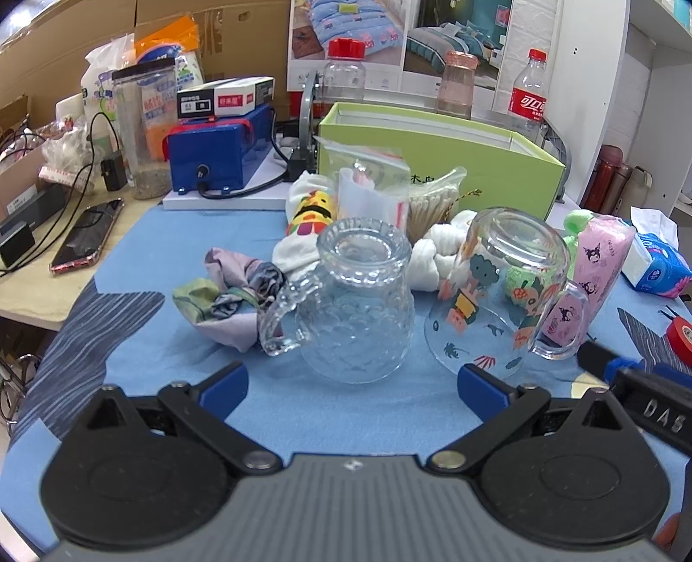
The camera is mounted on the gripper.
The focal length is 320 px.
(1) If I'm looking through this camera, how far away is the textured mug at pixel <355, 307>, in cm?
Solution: 17.8 centimeters
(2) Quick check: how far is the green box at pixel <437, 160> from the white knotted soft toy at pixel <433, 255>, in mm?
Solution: 131 millimeters
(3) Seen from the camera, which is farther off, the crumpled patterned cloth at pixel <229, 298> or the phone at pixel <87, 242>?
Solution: the phone
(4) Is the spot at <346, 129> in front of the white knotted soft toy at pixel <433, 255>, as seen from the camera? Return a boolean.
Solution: false
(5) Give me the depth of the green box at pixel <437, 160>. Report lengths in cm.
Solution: 31.3 centimeters
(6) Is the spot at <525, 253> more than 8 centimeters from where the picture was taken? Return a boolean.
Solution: true
